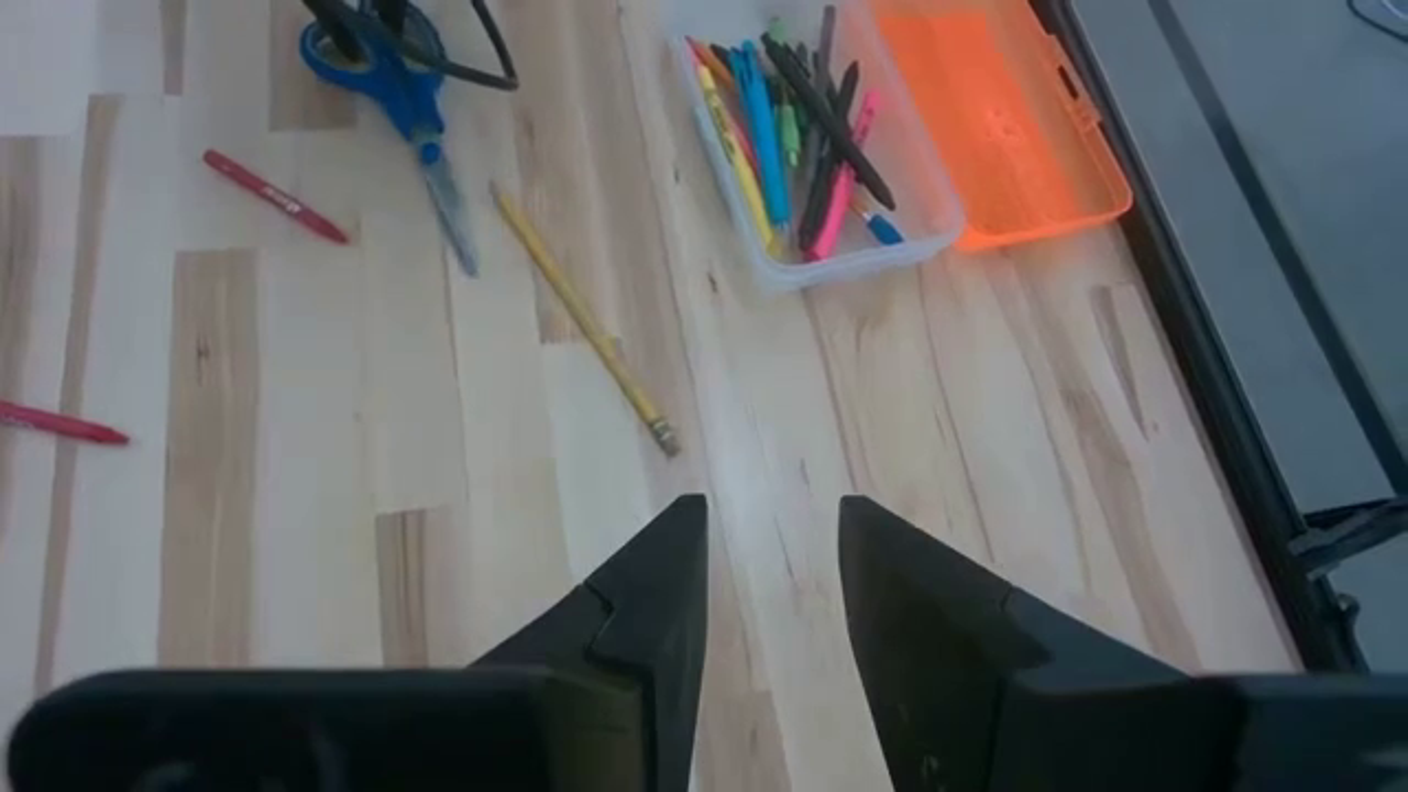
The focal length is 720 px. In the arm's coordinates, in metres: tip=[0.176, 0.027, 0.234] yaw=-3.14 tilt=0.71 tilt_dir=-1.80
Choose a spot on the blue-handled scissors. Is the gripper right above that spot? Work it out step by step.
Blue-handled scissors: pixel (392, 80)
Going straight down, the gripper lands at: (627, 606)
Offset right in the picture ~ -0.146 m
Offset up in the picture ~ 0.282 m
Picture right, in the arm's axes = (cos(yaw), sin(yaw)) = (cos(-3.14), sin(-3.14)) = (-1.000, -0.002)
Picture up, in the arm's axes = (-sin(yaw), cos(yaw)) = (0.002, -1.000)
Move = offset right * picture right + offset up * picture up = -0.146 * (-1.000, -0.002) + 0.282 * (0.002, -1.000) = (0.147, -0.282) m
New position = tip + move = (0.176, 0.027) + (0.147, -0.282) = (0.323, -0.255) m
Length of the move = sqrt(0.147**2 + (-0.282)**2) = 0.318 m
Lined up (within 0.02 m)? 0.318 >= 0.02, so no
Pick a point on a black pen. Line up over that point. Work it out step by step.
Black pen: pixel (832, 124)
Going straight down, the gripper lands at: (627, 606)
Offset right in the picture ~ 0.112 m
Offset up in the picture ~ 0.288 m
Picture right, in the arm's axes = (cos(yaw), sin(yaw)) = (cos(-3.14), sin(-3.14)) = (-1.000, -0.002)
Picture up, in the arm's axes = (-sin(yaw), cos(yaw)) = (0.002, -1.000)
Move = offset right * picture right + offset up * picture up = 0.112 * (-1.000, -0.002) + 0.288 * (0.002, -1.000) = (-0.111, -0.288) m
New position = tip + move = (0.176, 0.027) + (-0.111, -0.288) = (0.065, -0.261) m
Length of the move = sqrt((-0.111)**2 + (-0.288)**2) = 0.309 m
Lined up already (within 0.02 m)? 0.309 >= 0.02, so no
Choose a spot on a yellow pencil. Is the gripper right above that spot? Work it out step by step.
Yellow pencil: pixel (663, 430)
Going straight down, the gripper lands at: (627, 606)
Offset right in the picture ~ 0.015 m
Offset up in the picture ~ 0.090 m
Picture right, in the arm's axes = (cos(yaw), sin(yaw)) = (cos(-3.14), sin(-3.14)) = (-1.000, -0.002)
Picture up, in the arm's axes = (-sin(yaw), cos(yaw)) = (0.002, -1.000)
Move = offset right * picture right + offset up * picture up = 0.015 * (-1.000, -0.002) + 0.090 * (0.002, -1.000) = (-0.015, -0.090) m
New position = tip + move = (0.176, 0.027) + (-0.015, -0.090) = (0.161, -0.063) m
Length of the move = sqrt((-0.015)**2 + (-0.090)**2) = 0.091 m
Lined up (within 0.02 m)? 0.091 >= 0.02, so no
